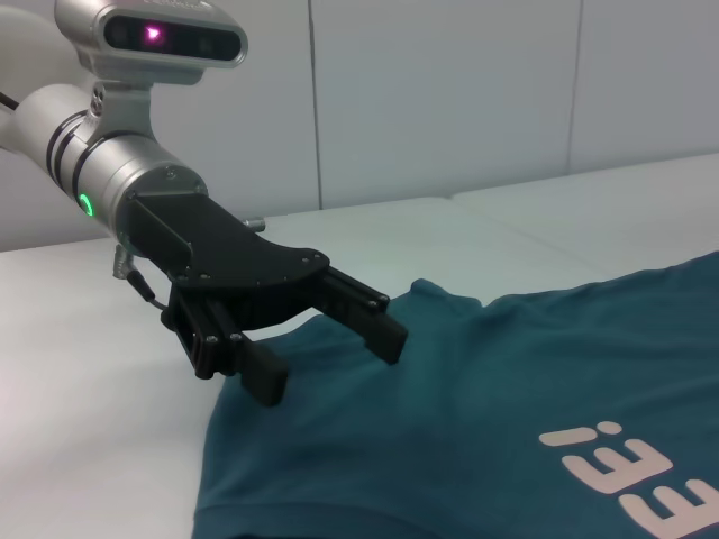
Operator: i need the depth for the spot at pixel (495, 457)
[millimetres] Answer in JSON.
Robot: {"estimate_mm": 386}
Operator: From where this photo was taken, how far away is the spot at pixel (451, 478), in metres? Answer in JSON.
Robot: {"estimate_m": 0.369}
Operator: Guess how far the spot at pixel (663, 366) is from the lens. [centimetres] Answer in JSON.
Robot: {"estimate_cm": 47.9}
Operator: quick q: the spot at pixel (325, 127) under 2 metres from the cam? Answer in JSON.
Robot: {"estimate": true}
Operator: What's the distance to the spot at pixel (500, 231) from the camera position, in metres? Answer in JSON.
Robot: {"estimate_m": 0.797}
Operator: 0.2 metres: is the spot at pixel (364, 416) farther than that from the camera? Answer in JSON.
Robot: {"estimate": true}
